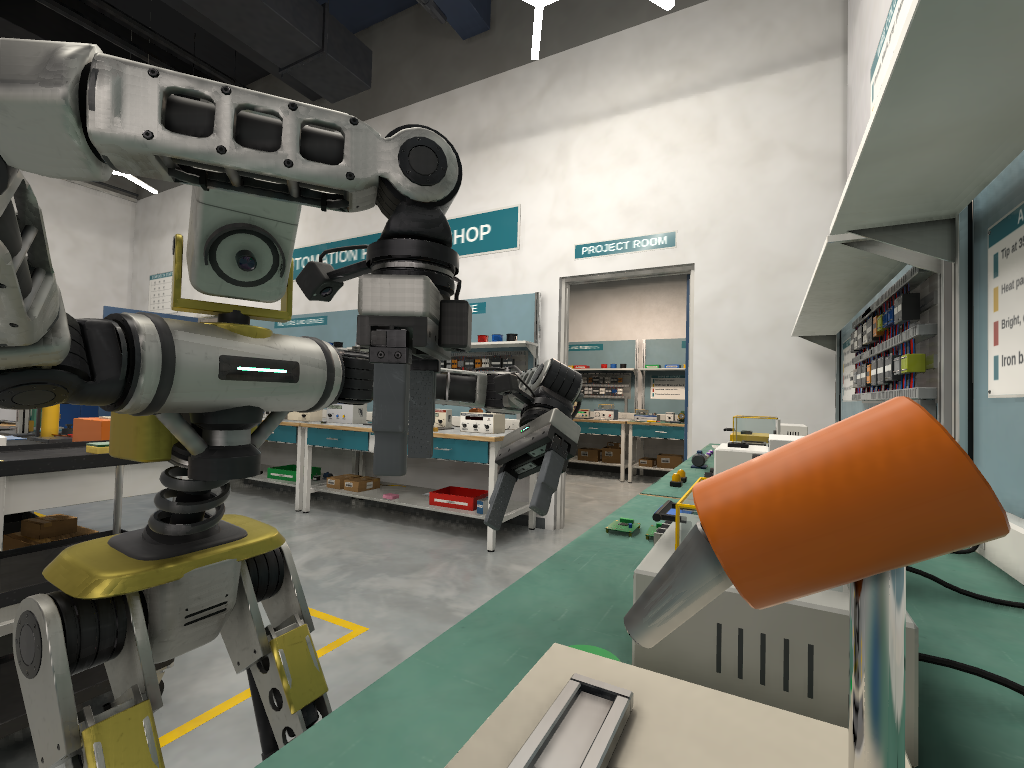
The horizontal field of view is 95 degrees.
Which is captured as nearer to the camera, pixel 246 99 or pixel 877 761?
pixel 877 761

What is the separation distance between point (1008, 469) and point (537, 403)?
0.912 m

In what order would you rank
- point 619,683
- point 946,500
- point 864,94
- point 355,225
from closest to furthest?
point 946,500, point 619,683, point 864,94, point 355,225

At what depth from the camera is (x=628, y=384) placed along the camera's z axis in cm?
683.4

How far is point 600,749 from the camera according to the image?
0.744 feet

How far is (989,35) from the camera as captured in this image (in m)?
0.531

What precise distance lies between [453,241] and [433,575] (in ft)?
9.640

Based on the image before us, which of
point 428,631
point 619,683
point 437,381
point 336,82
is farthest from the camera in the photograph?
point 336,82

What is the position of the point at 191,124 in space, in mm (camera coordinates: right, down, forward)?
(-202, -164, 297)

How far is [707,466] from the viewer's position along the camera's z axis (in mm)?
1985

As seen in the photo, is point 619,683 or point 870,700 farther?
point 619,683

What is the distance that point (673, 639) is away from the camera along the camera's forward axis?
0.446 m

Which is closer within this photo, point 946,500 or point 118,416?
point 946,500

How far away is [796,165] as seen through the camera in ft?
10.169

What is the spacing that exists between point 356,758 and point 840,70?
413.9 cm

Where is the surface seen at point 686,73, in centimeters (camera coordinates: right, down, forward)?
(128.2, -228.1, 345.5)

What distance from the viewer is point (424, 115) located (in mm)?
4627

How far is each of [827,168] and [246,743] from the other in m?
4.085

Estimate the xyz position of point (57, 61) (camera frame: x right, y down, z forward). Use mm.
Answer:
(-258, -183, 267)

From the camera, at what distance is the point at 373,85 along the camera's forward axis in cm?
497.4

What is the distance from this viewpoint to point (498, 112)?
421.9 cm

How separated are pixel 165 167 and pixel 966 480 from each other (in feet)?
1.438

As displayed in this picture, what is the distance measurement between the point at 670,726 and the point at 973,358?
1.198 meters
